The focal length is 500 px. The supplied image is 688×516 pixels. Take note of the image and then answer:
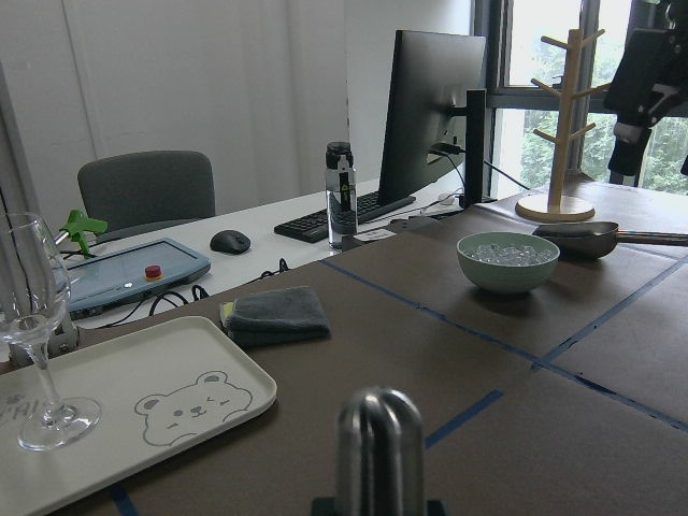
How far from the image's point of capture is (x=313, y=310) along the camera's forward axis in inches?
24.84

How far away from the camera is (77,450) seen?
42.9 centimetres

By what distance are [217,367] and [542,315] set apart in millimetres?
392

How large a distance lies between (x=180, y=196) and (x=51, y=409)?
1.437 metres

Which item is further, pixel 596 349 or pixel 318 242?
pixel 318 242

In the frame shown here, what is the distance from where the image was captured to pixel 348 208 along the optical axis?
1109 mm

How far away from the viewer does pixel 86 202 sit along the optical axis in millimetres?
1730

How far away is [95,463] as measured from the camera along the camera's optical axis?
41.3 cm

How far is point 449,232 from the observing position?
0.920 meters

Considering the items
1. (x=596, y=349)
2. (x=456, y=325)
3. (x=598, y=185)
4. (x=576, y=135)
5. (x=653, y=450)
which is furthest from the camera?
(x=598, y=185)

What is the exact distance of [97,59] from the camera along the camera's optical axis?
2231 millimetres

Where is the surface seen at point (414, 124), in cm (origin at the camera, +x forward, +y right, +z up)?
(98.5, 13.8, 26.9)

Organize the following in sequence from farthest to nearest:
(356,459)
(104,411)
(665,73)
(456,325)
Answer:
1. (456,325)
2. (104,411)
3. (665,73)
4. (356,459)

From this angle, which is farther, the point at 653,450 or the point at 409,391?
the point at 409,391

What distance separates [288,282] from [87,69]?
2.015 metres

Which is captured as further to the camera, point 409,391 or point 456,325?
point 456,325

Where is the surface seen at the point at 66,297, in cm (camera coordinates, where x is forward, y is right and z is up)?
(42.0, -23.4, -3.1)

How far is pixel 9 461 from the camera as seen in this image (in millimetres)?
419

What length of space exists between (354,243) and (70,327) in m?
0.557

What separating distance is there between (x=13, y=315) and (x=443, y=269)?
0.557 meters

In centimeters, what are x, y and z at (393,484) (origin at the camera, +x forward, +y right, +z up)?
(12.0, 1.2, -5.4)

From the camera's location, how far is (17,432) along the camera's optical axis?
453mm

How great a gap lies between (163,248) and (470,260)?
29.32 inches
